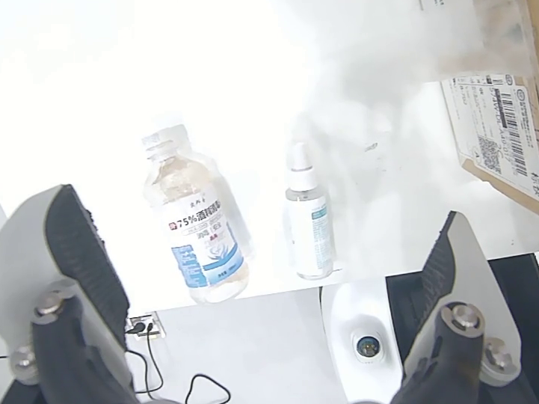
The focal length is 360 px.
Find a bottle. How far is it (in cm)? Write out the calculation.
Position in the image: (179, 190)
Edge pixels: (154, 134), (229, 297)
Span in pixels = √((229 − 154)² + (297 − 134)²) = 179 px
Real span ≈ 17.4 cm
Depth = focal length × real span ÷ span in pixels = 360 × 17.4 ÷ 179 = 35.0 cm
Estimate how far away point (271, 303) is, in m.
1.162
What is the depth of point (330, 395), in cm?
124.5
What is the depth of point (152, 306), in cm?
44.6
